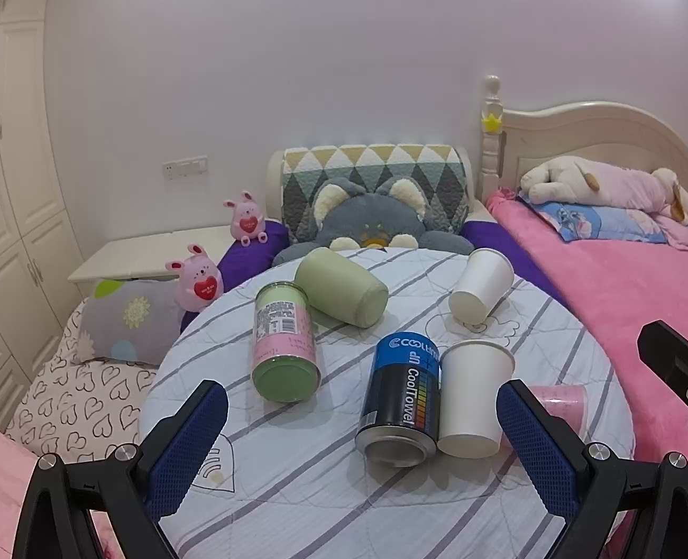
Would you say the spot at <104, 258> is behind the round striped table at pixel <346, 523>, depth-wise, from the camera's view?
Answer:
Yes.
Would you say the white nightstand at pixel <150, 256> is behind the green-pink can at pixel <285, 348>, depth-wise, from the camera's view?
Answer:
Yes.
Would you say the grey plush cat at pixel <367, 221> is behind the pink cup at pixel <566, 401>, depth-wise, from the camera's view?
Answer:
Yes.
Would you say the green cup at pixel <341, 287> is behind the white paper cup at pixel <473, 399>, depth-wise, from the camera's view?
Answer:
Yes.
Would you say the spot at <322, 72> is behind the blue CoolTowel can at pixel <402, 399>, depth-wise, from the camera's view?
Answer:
Yes.
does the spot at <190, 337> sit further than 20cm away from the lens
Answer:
Yes.
